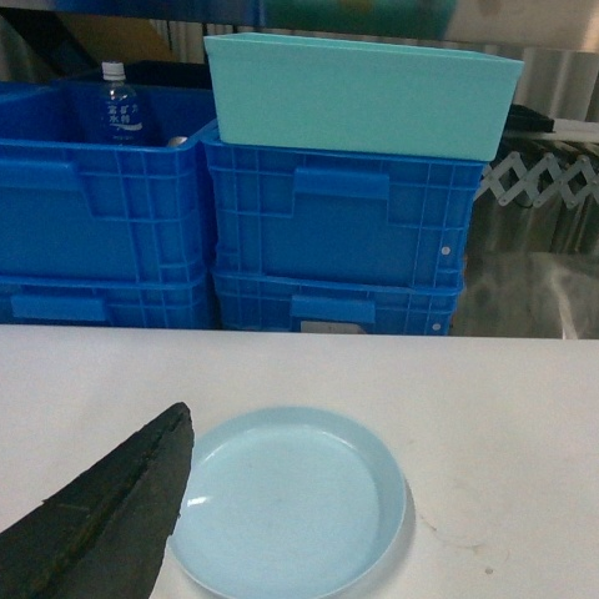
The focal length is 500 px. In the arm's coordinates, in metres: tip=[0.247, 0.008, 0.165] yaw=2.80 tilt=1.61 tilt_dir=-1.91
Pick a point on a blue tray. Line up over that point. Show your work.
Blue tray: at (290, 498)
Where the gripper would land: below the image
Error right in the image ≈ -0.049 m
Error up in the image ≈ 0.194 m
Image right, in the arm's axes = (cos(yaw), sin(yaw)) = (cos(2.80), sin(2.80)) = (-0.942, 0.335)
Image up, in the arm's axes = (-sin(yaw), cos(yaw)) = (-0.335, -0.942)
Move = error right * image right + error up * image up = -0.049 * (-0.942, 0.335) + 0.194 * (-0.335, -0.942) = (-0.019, -0.199) m
Target = tip + move = (0.247, 0.008) + (-0.019, -0.199) = (0.228, -0.191) m
Length of the move = sqrt((-0.019)^2 + (-0.199)^2) = 0.200 m
Lined up already (within 0.02 m)? 0.200 >= 0.02, so no
